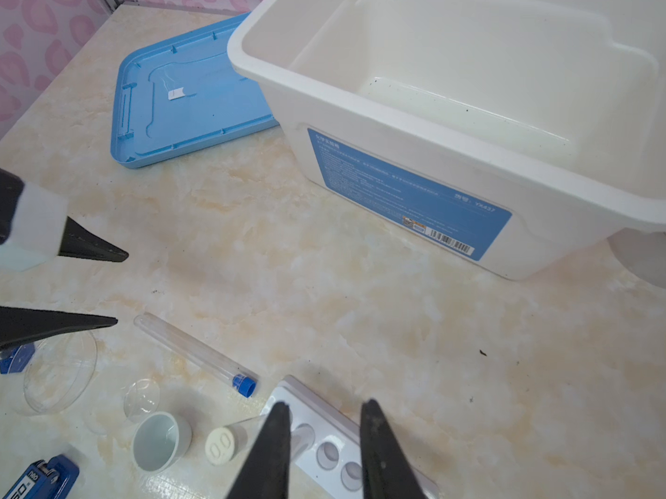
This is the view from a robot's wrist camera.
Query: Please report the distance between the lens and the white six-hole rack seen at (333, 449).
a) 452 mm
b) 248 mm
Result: b
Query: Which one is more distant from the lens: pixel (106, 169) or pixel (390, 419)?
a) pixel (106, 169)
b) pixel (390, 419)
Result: a
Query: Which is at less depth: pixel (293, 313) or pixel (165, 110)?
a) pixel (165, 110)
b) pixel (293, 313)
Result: b
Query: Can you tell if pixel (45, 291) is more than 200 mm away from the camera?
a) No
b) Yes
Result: b
